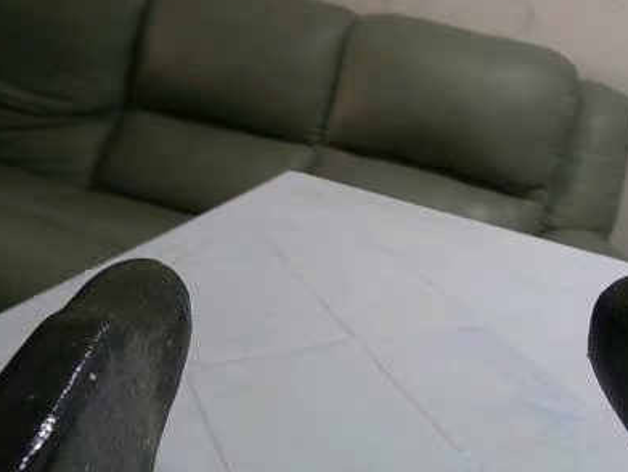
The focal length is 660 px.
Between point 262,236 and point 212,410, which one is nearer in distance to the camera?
point 212,410

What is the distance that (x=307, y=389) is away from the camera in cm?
32.6

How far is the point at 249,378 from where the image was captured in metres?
0.33

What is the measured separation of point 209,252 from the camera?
475 millimetres

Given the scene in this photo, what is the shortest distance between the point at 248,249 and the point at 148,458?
413mm

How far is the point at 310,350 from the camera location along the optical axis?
14.43 inches

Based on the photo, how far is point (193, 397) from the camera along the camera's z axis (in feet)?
0.98

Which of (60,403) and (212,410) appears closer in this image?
(60,403)

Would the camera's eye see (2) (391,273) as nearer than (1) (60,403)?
No

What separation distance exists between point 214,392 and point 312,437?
0.168 feet

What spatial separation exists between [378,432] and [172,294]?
22.7 centimetres

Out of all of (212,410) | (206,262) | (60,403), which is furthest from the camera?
(206,262)

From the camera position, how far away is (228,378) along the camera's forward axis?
0.32 metres

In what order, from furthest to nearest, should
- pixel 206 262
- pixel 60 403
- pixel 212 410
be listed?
pixel 206 262 > pixel 212 410 > pixel 60 403

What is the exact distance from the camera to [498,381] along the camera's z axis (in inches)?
14.90

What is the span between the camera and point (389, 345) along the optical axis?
0.39m

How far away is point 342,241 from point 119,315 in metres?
0.49

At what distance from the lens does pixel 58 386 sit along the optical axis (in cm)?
6.6

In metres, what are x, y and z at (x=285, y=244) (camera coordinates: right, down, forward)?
(-0.022, 0.007, 0.529)

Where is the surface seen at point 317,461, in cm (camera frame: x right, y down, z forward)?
(0.2, 9.4, 27.2)

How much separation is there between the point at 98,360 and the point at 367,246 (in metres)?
0.51

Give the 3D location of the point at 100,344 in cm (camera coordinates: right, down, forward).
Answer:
(-2.3, 1.2, 7.2)
